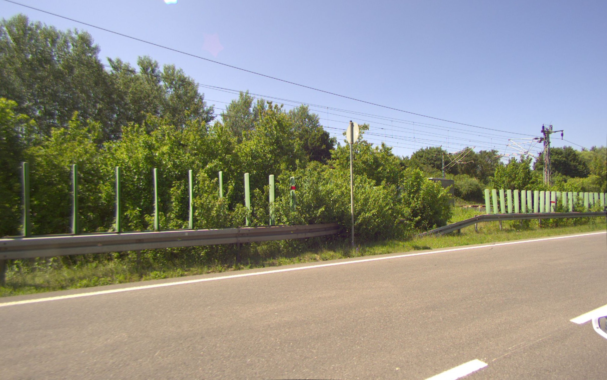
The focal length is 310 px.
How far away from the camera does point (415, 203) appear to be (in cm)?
1342

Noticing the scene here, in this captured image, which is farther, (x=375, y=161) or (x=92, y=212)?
(x=375, y=161)

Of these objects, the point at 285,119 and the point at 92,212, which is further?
the point at 285,119

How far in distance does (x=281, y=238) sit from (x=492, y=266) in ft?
15.5

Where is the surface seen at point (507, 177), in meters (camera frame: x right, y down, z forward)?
(13.74, -0.94, 21.16)

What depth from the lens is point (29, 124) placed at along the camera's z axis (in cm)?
748

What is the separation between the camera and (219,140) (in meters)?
9.28

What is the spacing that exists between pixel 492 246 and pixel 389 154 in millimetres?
7433

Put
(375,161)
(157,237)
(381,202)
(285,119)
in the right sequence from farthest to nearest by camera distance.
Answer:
(375,161)
(285,119)
(381,202)
(157,237)

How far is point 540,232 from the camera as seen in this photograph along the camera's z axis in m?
12.7

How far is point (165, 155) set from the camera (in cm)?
912

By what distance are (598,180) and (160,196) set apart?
34.6 meters

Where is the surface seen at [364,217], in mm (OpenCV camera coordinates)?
(1692, 686, 8944)

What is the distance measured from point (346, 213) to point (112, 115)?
37.2 metres

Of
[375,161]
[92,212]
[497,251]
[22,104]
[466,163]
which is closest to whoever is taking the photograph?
[92,212]

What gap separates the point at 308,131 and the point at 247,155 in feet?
124

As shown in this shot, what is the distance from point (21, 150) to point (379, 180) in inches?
424

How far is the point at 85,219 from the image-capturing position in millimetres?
7838

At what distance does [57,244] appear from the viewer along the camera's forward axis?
5.24 meters

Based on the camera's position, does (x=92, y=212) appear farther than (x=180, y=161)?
No

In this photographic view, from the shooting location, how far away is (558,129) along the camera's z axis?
3313cm

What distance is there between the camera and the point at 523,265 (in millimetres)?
6707

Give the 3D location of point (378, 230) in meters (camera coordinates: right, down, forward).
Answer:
(2.60, 1.29, 11.06)
